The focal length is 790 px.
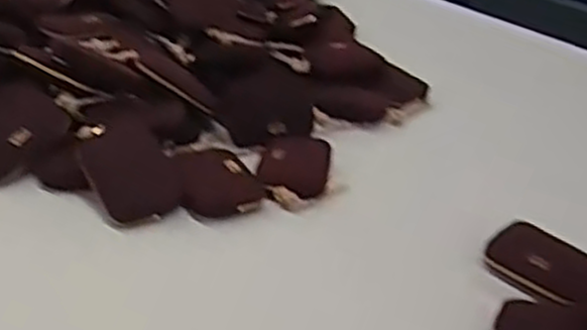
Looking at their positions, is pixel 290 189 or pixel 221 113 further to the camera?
pixel 221 113

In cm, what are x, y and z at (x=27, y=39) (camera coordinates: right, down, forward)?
(-32.6, -15.3, 96.9)

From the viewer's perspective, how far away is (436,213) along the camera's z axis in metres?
0.90

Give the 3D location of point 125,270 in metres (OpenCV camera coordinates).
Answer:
(-0.170, 0.107, 0.801)

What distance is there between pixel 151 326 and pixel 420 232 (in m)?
0.30

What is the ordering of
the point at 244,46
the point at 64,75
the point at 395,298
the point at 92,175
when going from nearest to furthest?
the point at 395,298
the point at 92,175
the point at 64,75
the point at 244,46

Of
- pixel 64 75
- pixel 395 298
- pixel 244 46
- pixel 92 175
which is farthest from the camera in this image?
pixel 244 46

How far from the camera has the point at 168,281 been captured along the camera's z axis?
801 mm

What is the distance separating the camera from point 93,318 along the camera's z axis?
2.519 ft

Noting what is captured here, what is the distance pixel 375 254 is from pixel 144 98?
334mm

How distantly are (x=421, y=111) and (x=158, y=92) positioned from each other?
38.8 centimetres

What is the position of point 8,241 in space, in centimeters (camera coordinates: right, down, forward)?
(-28.5, 7.6, 79.2)

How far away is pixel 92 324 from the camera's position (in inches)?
30.09

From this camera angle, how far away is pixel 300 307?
771mm

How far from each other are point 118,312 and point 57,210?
13.4cm

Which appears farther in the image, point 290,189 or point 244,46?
point 244,46

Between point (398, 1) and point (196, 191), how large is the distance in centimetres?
75.6

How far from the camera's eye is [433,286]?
2.550ft

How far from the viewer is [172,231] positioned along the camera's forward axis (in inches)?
32.68

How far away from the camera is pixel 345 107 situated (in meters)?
1.07

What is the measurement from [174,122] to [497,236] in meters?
0.39

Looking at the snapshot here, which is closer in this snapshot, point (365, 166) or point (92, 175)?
point (92, 175)

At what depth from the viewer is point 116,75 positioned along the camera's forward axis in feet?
3.12
